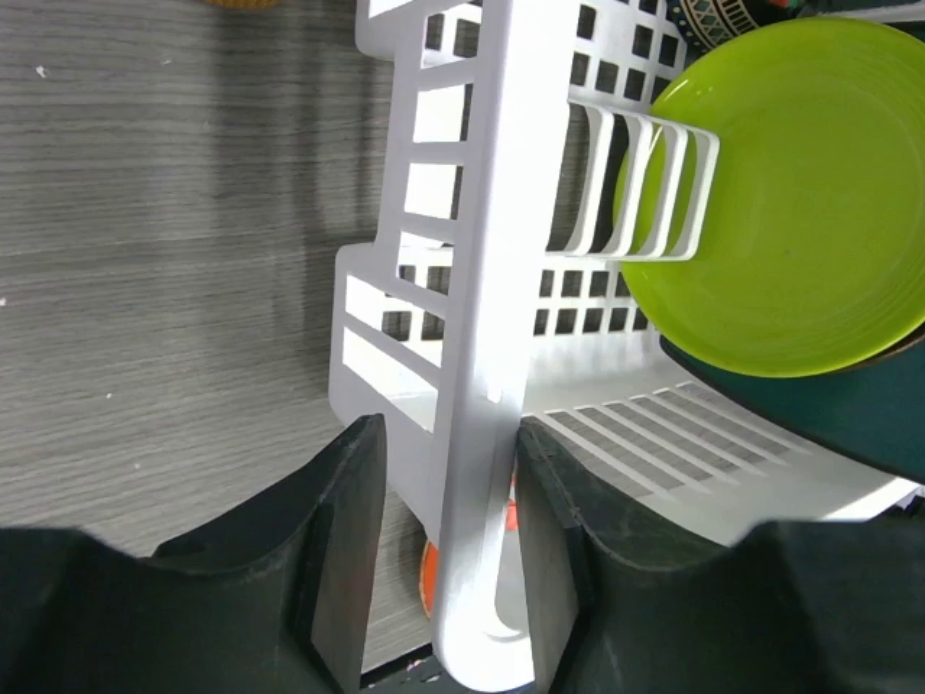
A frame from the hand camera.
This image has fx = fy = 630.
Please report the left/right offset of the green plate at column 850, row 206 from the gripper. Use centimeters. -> right: 17.0cm
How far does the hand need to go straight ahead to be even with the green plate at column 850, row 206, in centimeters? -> 13.1cm
